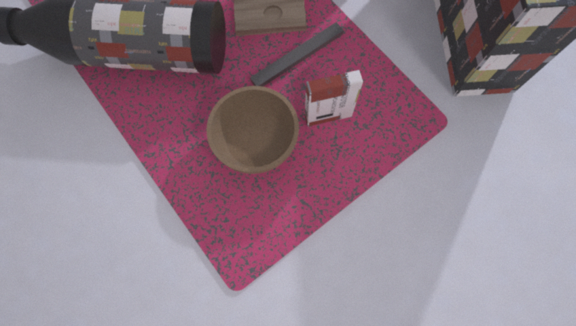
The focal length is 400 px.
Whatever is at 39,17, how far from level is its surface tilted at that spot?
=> 28°.
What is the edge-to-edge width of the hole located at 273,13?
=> 0.017m.
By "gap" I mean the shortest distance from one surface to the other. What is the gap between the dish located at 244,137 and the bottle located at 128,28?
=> 0.025m.
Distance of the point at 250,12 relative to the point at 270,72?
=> 0.061m.
